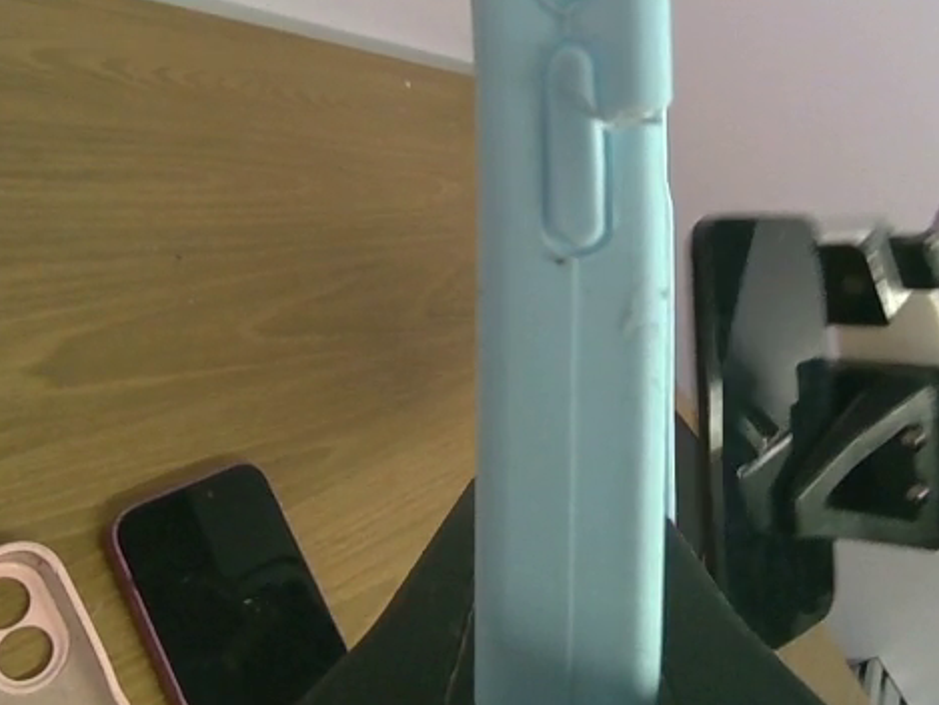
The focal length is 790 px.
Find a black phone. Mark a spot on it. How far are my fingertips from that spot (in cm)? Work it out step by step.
Where the fingertips would meet: pixel (557, 520), depth ≈ 9.5 cm
Black phone: pixel (227, 601), depth ≈ 29.9 cm
Forward = object depth - fingertip depth = 29.9 - 9.5 = 20.4 cm
Right of the fingertips ≈ -12.5 cm
Down from the fingertips ≈ 10.5 cm
Distance = √(forward² + right² + down²) = √(20.4² + (-12.5)² + 10.5²) = 26.1 cm
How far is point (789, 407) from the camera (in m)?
0.281
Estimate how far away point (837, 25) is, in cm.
74.9
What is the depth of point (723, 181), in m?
0.803
